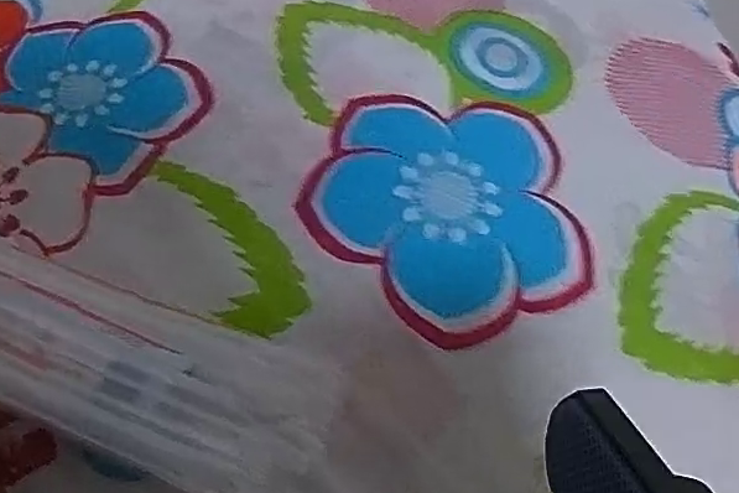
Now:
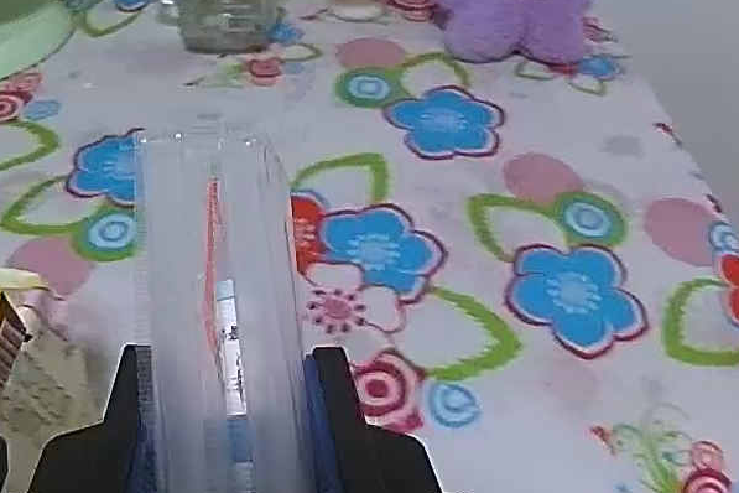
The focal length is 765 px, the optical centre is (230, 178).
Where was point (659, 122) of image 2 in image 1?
out of view
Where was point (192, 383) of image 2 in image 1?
moved
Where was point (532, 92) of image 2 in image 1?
out of view
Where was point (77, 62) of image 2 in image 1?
out of view
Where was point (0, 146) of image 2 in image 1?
out of view
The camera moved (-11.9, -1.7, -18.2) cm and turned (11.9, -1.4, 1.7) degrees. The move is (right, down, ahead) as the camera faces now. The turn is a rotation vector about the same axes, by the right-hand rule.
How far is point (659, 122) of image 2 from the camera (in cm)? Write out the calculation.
Match in image 1: out of view, so can't triangulate
Depth by eye ≈ 49.9 cm
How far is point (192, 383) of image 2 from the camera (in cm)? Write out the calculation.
Match in image 1: it moved, so can't triangulate
Depth by eye ≈ 11.4 cm
